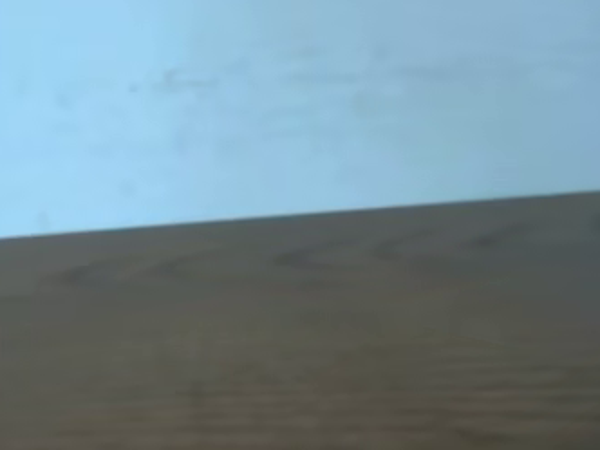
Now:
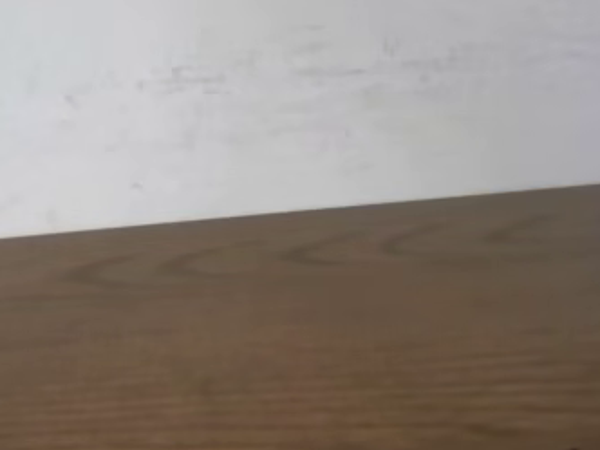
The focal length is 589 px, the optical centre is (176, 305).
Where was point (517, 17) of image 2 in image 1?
[508, 25]
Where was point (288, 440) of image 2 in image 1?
[277, 443]
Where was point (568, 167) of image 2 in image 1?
[557, 175]
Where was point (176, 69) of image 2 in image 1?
[169, 72]
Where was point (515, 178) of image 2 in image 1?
[506, 185]
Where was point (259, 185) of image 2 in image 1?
[251, 189]
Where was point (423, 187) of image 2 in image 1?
[414, 193]
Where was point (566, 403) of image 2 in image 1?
[555, 409]
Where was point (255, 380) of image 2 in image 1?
[245, 383]
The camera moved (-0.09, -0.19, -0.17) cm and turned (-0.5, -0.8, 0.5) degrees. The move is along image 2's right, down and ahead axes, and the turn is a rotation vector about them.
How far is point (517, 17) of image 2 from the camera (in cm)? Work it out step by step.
In image 1: (508, 25)
Lens distortion: small
Without the rotation = (508, 25) rotated by (0.5, 0.8, -0.5) degrees = (518, 13)
Disparity in y = 13 − 17 = -4 px, too small to triangulate
Estimated depth ≈ 55.5 cm
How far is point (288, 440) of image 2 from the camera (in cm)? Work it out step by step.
In image 1: (277, 443)
Lens distortion: small
Without the rotation = (277, 443) rotated by (0.5, 0.8, -0.5) degrees = (286, 437)
Disparity in y = 437 − 440 = -3 px, too small to triangulate
Estimated depth ≈ 34.1 cm
